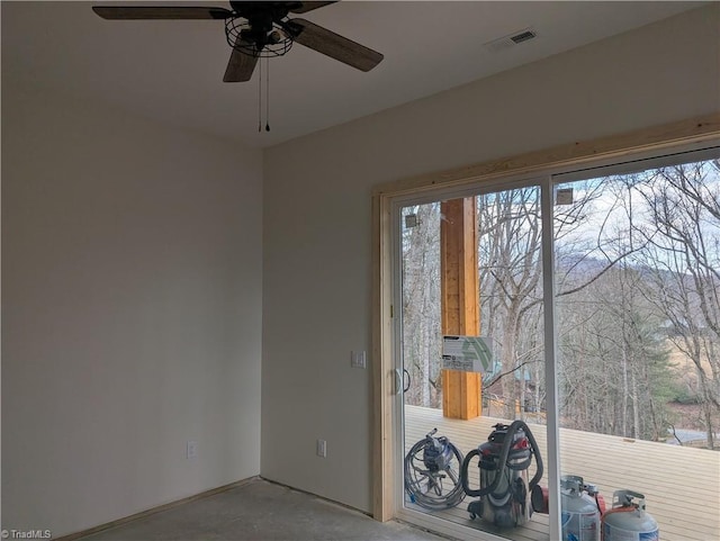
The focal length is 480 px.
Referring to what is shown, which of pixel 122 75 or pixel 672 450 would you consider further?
pixel 122 75

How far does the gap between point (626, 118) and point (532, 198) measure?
628mm

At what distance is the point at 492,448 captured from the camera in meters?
2.94

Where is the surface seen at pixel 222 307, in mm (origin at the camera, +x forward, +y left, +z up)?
(3979, 1150, -310)

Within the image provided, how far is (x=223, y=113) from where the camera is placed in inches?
137

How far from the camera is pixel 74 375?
10.3 ft

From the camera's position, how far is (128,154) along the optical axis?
3457 millimetres

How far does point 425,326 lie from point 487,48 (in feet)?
5.76

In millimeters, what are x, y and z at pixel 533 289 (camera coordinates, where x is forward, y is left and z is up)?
(2826, -1031, -113)

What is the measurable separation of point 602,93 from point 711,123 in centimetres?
54

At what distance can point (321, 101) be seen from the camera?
329 cm

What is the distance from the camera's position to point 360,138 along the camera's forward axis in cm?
362

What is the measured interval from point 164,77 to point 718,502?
373cm

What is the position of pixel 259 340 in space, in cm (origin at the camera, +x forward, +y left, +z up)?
(423, 89, -62)

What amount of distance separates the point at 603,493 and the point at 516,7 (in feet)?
8.28

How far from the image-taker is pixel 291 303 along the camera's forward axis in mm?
4020

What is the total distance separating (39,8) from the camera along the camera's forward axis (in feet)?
7.25

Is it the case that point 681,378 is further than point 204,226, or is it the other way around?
point 204,226

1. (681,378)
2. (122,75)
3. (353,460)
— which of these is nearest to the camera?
(681,378)

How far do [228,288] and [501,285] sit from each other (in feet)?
7.41

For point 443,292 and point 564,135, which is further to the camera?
point 443,292

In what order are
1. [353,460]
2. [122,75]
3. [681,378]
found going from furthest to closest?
[353,460], [122,75], [681,378]

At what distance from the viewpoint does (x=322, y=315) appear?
3.79 meters
